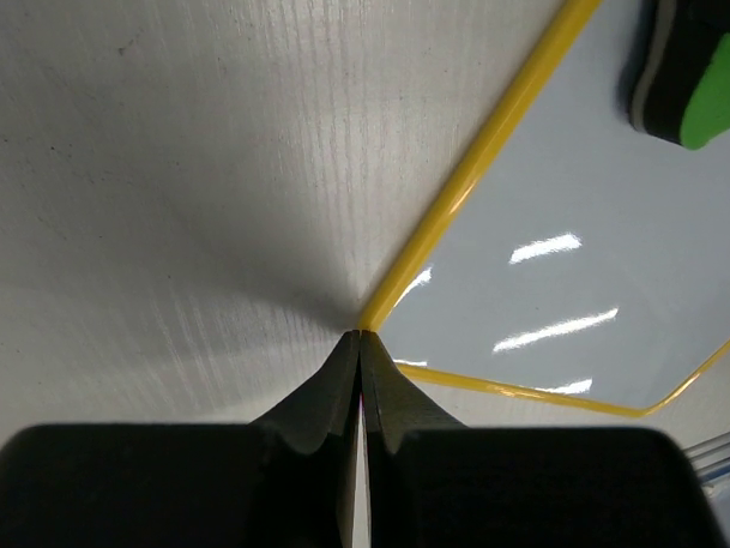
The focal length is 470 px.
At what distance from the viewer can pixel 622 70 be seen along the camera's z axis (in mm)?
126

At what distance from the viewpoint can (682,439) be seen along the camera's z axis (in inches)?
12.55

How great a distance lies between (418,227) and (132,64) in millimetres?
82

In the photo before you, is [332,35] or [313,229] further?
[313,229]

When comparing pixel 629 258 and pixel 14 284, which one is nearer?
pixel 14 284

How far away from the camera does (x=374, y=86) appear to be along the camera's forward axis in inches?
4.26

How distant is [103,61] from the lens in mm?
89

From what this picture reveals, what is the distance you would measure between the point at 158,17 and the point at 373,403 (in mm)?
82

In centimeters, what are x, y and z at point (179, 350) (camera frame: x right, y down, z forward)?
(-5.3, 2.2, 13.4)

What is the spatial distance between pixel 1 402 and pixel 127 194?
0.239 ft

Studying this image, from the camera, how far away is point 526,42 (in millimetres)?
113

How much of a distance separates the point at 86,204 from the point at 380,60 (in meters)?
0.072

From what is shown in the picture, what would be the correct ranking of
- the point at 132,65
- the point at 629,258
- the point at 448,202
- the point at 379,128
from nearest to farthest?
1. the point at 132,65
2. the point at 379,128
3. the point at 448,202
4. the point at 629,258

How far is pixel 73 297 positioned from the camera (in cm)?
11.5

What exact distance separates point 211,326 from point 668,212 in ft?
0.524

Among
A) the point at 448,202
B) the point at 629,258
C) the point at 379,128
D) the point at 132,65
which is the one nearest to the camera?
the point at 132,65

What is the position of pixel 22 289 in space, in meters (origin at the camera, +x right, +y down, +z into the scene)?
(-0.081, 0.004, 0.110)

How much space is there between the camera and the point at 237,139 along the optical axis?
0.345ft

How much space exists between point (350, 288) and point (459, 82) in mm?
63

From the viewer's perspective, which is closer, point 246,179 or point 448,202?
point 246,179

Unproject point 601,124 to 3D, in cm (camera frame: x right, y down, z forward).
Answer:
(6.8, -4.3, 13.5)

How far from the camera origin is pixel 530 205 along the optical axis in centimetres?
14.6

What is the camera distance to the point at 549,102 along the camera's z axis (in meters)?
0.125
